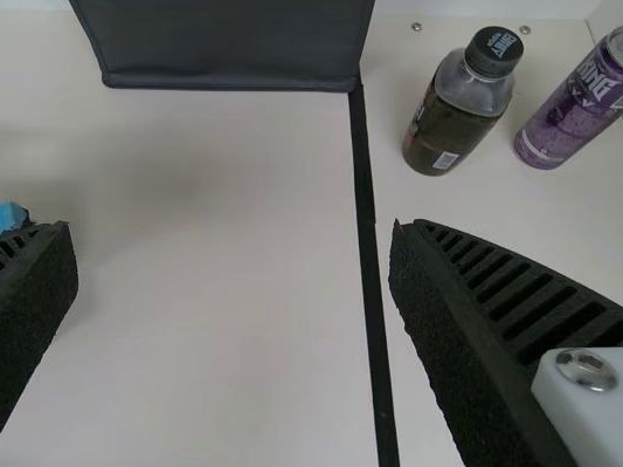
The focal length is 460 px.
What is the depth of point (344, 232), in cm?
46.8
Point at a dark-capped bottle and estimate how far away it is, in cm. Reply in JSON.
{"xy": [457, 107], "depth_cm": 39.1}
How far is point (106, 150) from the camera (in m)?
0.505
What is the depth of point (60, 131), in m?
0.515
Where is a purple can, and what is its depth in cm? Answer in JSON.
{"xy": [582, 98], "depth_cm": 40.8}
